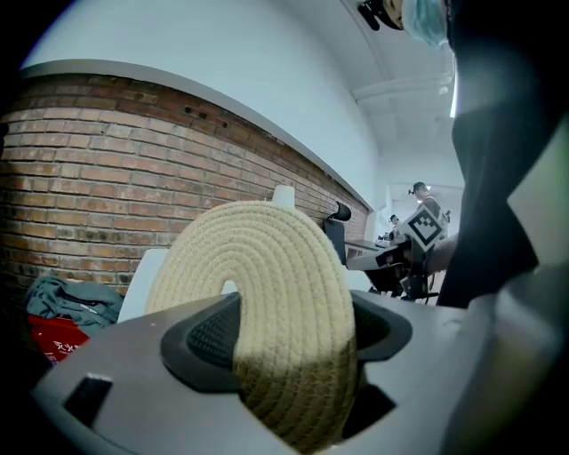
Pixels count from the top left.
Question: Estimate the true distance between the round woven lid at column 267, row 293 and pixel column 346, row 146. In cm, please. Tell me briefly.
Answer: Somewhere around 156.9 cm.

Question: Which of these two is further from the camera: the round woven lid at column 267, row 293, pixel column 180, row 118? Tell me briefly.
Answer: I'd go with pixel column 180, row 118.

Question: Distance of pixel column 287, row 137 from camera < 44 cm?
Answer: no

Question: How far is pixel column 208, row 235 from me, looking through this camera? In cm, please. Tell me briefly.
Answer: It's 9.4 cm away.

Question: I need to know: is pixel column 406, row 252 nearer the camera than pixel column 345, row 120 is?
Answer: yes

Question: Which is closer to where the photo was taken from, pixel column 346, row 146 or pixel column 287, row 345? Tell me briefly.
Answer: That's pixel column 287, row 345.

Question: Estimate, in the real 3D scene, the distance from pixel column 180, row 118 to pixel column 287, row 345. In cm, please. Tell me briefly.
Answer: Around 79.3 cm.

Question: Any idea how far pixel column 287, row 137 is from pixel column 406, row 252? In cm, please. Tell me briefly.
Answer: Around 80.7 cm, point to point.

